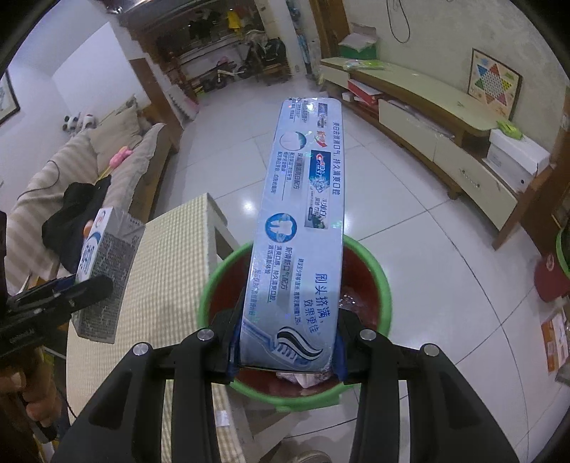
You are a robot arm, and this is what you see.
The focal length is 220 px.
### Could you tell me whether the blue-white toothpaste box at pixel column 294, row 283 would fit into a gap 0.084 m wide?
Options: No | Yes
Yes

